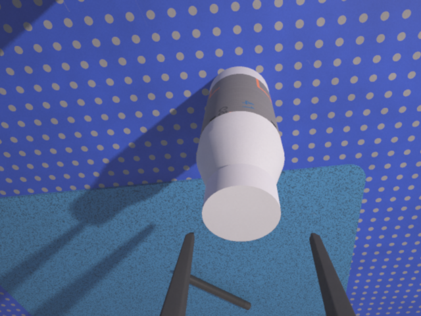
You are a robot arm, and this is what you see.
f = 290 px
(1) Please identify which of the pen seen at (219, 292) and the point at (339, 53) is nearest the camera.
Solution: the point at (339, 53)
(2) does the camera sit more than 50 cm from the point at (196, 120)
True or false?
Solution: false
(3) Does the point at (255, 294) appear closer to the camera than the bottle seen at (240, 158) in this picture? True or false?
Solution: false
